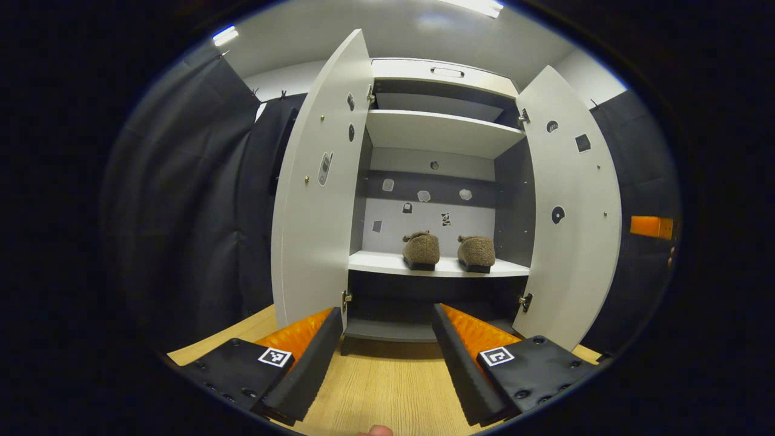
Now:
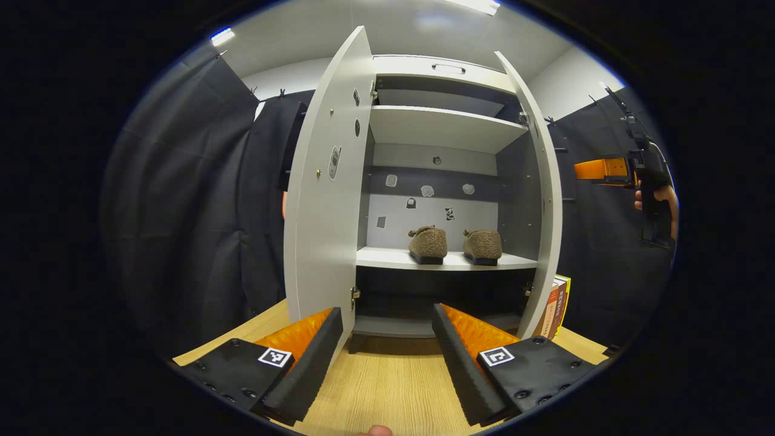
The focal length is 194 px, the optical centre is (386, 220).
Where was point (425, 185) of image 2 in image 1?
[422, 190]
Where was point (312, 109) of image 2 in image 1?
[302, 115]
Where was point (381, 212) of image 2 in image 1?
[377, 217]
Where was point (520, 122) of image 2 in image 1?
[518, 126]
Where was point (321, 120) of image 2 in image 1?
[311, 126]
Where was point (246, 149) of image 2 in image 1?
[246, 150]
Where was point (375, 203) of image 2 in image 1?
[371, 207]
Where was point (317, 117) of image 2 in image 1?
[306, 123]
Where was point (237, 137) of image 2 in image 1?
[237, 138]
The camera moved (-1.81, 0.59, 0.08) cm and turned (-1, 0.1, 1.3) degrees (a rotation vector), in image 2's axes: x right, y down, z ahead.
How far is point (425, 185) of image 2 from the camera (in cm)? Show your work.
Same point in image 1: (422, 190)
Lens distortion: small
With the camera's turn undone = (422, 190) rotated by (1, -0.1, -1.3) degrees = (421, 186)
Disparity in x = 421 - 425 = -4 px, too small to triangulate
Depth by eye ≈ 70.6 cm
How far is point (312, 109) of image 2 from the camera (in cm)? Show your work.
Same point in image 1: (302, 115)
Lens distortion: too large to triangulate
Depth by eye ≈ 19.9 cm
